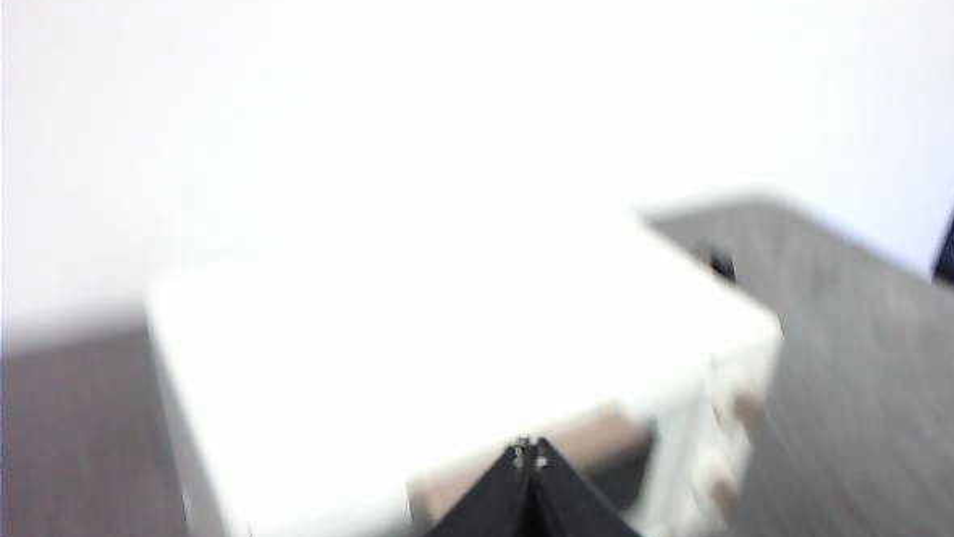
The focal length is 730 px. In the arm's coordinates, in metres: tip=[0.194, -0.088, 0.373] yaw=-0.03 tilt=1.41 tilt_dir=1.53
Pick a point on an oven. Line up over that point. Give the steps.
Oven: at (437, 361)
Where the gripper would land: below the image
Gap right in the image ≈ -0.043 m
Gap up in the image ≈ 0.259 m
Image right, in the arm's axes = (cos(yaw), sin(yaw)) = (cos(-0.03), sin(-0.03)) = (1.000, -0.030)
Image up, in the arm's axes = (-sin(yaw), cos(yaw)) = (0.030, 1.000)
Move = gap right · image right + gap up · image up = -0.043 · (1.000, -0.030) + 0.259 · (0.030, 1.000) = (-0.035, 0.260) m
New position = tip + move = (0.194, -0.088) + (-0.035, 0.260) = (0.159, 0.172) m
Distance to move = √((-0.035)² + 0.260²) = 0.262 m
Lined up already (within 0.02 m)? 0.262 ≥ 0.02, so no
